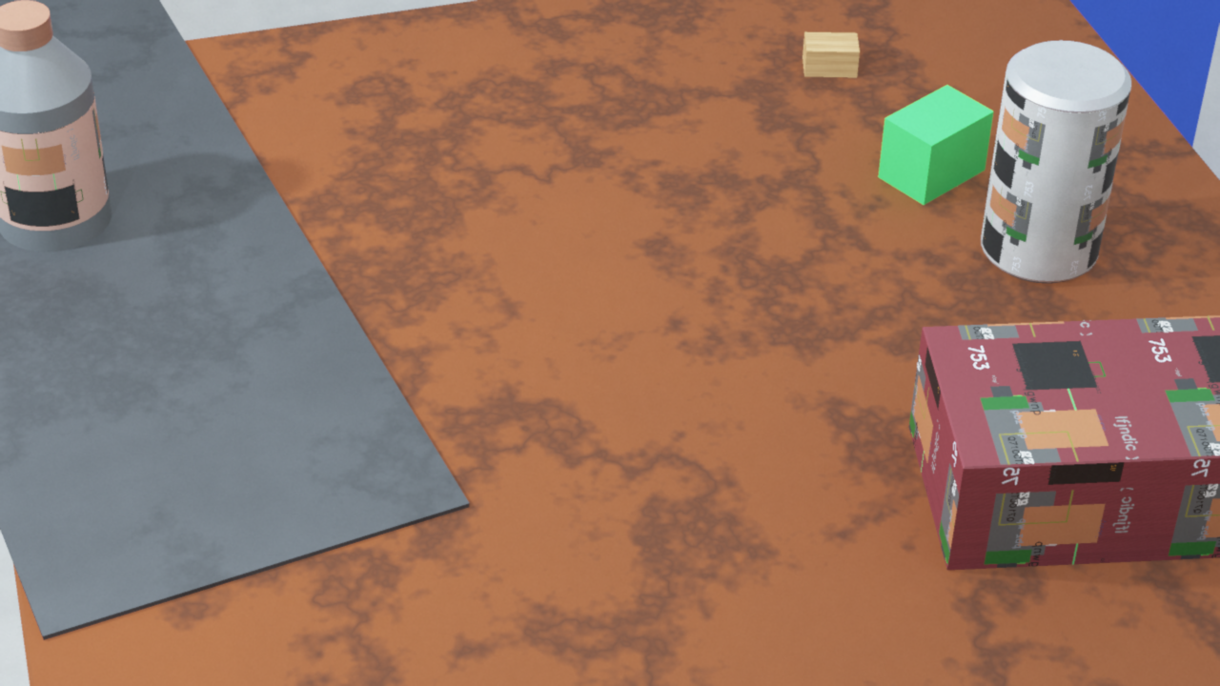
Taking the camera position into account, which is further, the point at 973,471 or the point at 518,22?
the point at 518,22

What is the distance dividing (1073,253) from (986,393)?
0.628ft

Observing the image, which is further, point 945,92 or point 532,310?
point 945,92

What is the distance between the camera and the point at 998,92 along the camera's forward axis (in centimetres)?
143.7

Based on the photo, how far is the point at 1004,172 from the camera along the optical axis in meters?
1.261

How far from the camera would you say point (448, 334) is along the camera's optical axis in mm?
1248

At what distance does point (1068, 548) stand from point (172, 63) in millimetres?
649

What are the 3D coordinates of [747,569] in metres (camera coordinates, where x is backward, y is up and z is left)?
(-1.117, -0.109, -0.066)

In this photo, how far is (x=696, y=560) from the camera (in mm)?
1121

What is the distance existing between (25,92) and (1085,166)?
1.853 ft

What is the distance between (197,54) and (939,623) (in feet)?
2.072

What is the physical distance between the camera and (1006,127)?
124.6cm

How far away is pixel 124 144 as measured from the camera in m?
1.373

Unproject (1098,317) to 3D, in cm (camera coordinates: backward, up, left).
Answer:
(-126.9, 1.4, -26.7)

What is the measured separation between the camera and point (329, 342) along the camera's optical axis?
1.237m

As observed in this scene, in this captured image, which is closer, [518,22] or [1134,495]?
[1134,495]

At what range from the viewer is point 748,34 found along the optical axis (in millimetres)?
1483
